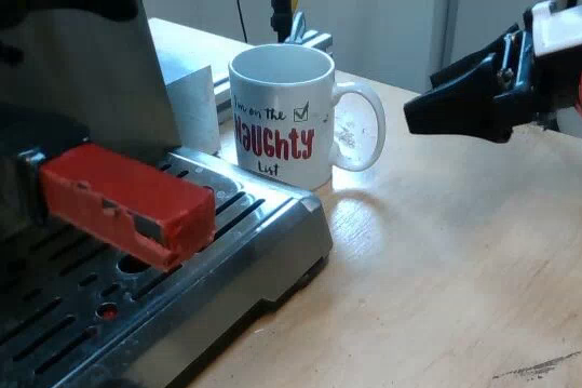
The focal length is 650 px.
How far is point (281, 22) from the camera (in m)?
1.103
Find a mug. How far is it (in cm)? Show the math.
Pixel: (284, 114)
Edge pixels: (259, 45), (332, 171)
Size in pixels = sqrt((332 - 259)**2 + (171 - 45)**2) = 146 px
Actual size ~ 11.6 cm
Depth = focal length * actual size / size in pixels = 650 * 11.6 / 146 = 51.6 cm
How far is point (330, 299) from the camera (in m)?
0.431
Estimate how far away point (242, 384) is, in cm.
37.2
